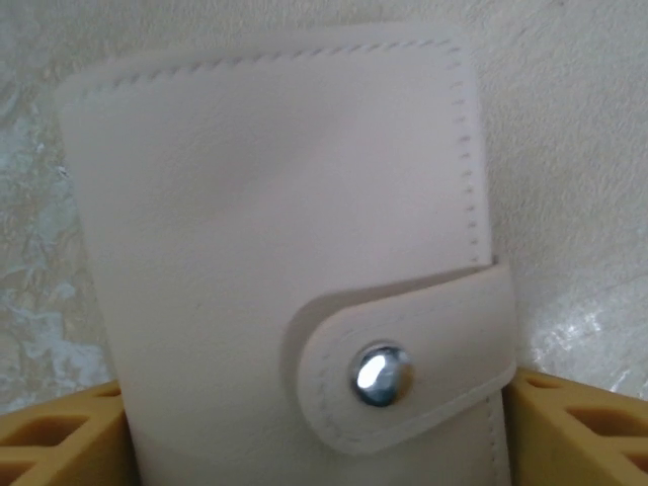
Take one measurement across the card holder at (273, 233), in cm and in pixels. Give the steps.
Real span ≈ 6.7 cm
Edges: (100, 308), (491, 240)
Apparent span = sqrt((491 - 100)^2 + (308 - 240)^2) = 397 px
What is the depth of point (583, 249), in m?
0.09
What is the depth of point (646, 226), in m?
0.09
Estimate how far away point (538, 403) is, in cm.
7.1
